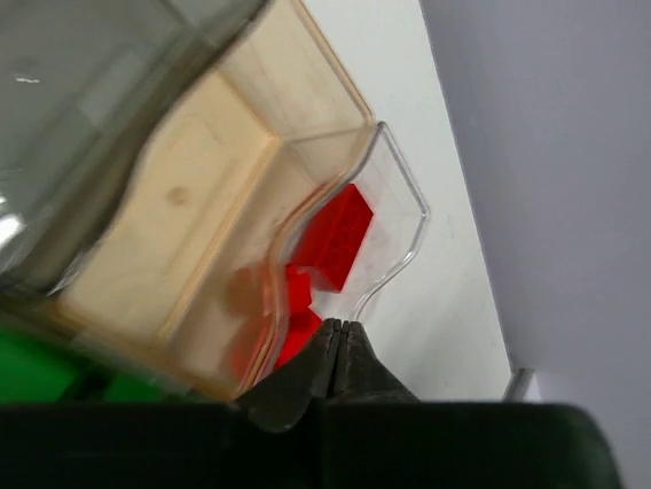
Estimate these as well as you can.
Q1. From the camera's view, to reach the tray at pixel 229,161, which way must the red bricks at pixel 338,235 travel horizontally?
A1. Left

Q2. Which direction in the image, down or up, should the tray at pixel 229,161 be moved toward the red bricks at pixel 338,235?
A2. Down

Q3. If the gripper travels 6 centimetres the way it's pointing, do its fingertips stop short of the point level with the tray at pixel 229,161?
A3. Yes

